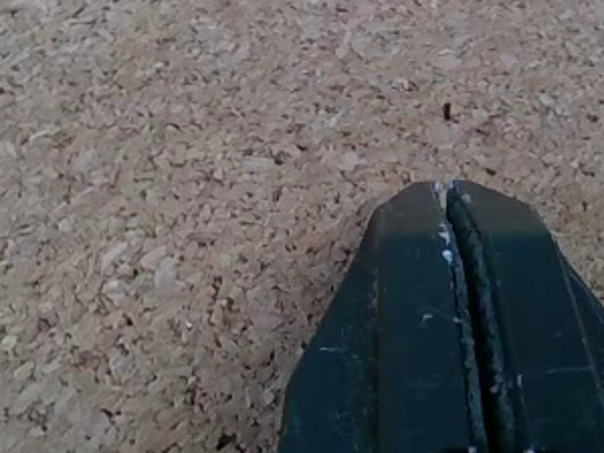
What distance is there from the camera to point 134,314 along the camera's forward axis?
3.87 inches

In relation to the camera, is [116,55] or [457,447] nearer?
[457,447]

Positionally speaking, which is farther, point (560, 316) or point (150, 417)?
point (150, 417)

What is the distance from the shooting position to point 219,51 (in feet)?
0.392

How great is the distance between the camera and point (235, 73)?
117 millimetres

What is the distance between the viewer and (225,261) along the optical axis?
0.102 m

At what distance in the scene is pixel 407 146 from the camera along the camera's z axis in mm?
111

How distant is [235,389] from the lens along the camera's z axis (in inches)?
3.69

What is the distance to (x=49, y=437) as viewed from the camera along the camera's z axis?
0.091m

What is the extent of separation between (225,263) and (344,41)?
41 millimetres

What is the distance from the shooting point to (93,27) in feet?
0.399

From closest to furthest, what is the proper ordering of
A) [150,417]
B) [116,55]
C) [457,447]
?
[457,447]
[150,417]
[116,55]

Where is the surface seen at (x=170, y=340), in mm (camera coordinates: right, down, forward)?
(-15, 13, 96)

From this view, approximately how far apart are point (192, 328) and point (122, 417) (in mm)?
12

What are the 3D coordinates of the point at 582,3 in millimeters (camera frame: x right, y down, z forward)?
(46, -37, 126)

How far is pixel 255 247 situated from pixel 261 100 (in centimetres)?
2.4

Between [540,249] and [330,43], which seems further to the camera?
[330,43]

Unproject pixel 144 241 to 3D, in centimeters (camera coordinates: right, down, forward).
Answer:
(-2.0, 0.2, 10.3)

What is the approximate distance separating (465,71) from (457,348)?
6.1 cm

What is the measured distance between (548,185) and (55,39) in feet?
0.246

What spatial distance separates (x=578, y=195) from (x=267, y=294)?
4.4 centimetres

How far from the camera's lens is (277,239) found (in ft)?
0.339

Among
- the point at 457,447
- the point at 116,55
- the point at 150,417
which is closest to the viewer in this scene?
the point at 457,447
